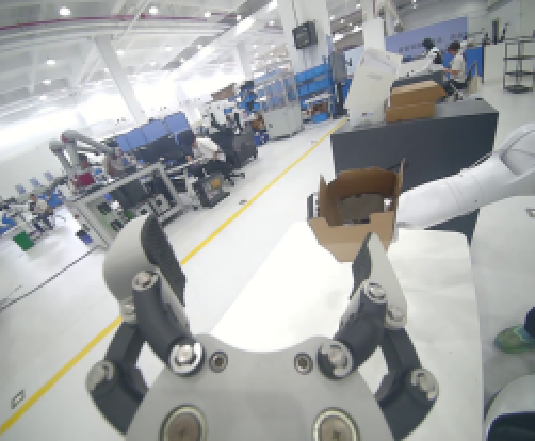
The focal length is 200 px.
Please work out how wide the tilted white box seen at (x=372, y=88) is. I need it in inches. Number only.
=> 8.2
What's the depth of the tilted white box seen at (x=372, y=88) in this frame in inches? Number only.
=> 39.5
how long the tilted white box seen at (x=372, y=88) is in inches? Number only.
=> 15.9
